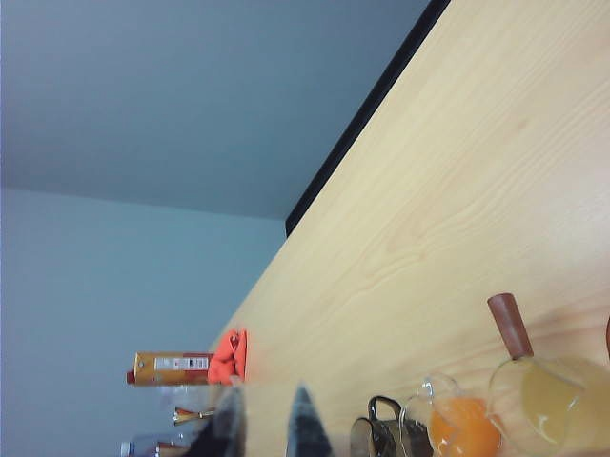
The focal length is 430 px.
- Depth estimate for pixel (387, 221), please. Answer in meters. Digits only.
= 0.53
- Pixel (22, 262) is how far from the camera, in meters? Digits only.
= 1.93
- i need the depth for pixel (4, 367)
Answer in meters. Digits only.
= 1.69
